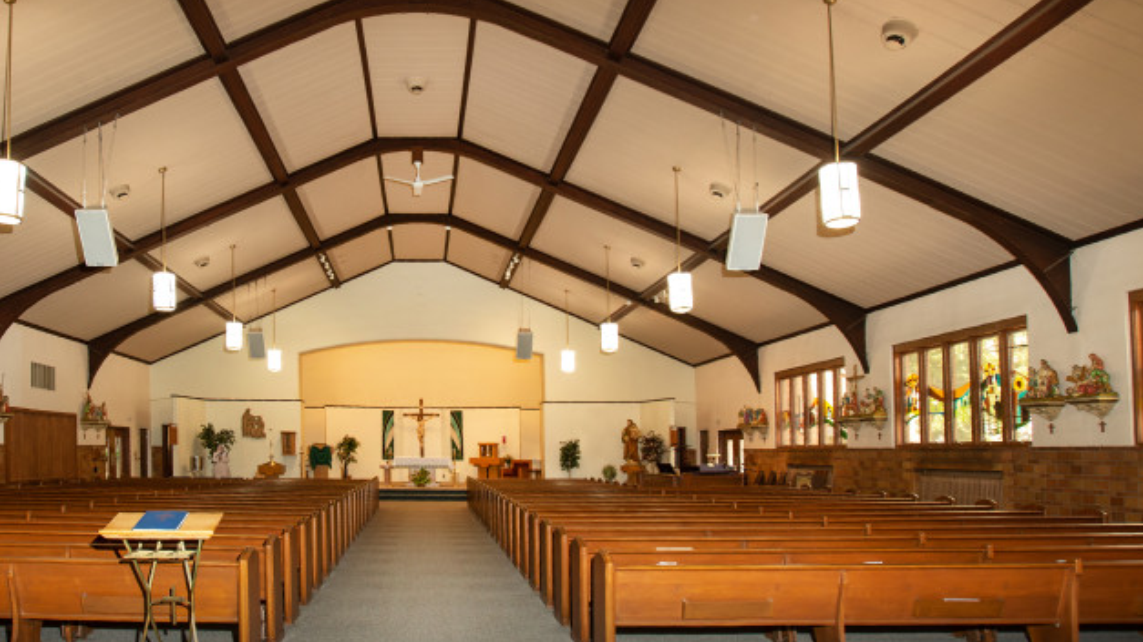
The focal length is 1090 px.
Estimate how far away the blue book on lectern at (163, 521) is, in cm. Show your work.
Edges: (137, 520), (184, 520)
Real size ≈ 22.6 cm
Size in the image = 184 - 137 = 47 px
Distance = focal length * real size / size in the image = 1090 * 22.6 / 47 = 524.1 cm
